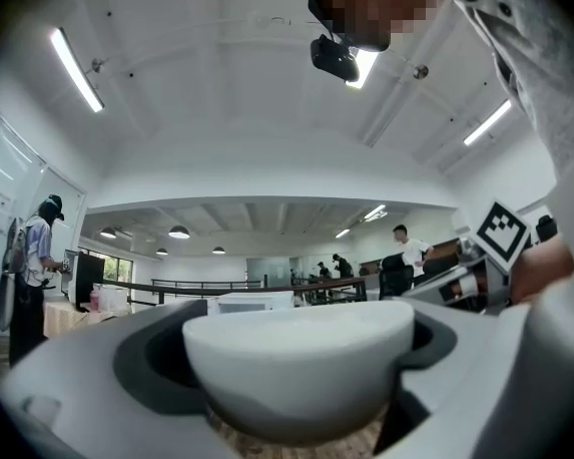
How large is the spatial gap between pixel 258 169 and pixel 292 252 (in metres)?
4.416

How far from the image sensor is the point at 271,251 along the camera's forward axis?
601.2 centimetres

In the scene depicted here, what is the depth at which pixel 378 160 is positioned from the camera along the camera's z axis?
248.4 centimetres

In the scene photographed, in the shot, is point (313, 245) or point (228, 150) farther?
point (313, 245)

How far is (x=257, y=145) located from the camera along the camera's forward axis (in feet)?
7.246

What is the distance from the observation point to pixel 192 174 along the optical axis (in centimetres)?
195.9

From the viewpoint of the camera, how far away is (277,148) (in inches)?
88.07

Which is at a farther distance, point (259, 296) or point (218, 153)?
point (218, 153)

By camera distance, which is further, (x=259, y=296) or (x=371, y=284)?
(x=371, y=284)

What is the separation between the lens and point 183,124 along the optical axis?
217.9 cm

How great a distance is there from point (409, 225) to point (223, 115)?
20.352 feet

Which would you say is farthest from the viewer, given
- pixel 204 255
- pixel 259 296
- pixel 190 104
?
pixel 204 255

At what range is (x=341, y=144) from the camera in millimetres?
2448

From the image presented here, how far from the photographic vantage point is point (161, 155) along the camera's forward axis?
2.003 metres

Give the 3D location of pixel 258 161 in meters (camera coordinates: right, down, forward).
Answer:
(-0.424, -1.012, 2.129)

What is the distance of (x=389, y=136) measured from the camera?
2502 mm

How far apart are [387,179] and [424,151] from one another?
71.35 inches

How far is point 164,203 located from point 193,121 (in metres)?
1.650

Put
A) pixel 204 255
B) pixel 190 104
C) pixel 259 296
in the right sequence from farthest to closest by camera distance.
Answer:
1. pixel 204 255
2. pixel 190 104
3. pixel 259 296

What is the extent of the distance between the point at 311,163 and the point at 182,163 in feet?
6.639

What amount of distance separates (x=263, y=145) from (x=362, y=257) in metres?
5.420

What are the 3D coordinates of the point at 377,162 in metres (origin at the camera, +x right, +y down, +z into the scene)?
(1.710, -1.270, 2.465)

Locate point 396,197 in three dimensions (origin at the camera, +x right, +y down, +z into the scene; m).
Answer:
(1.920, -0.553, 2.273)
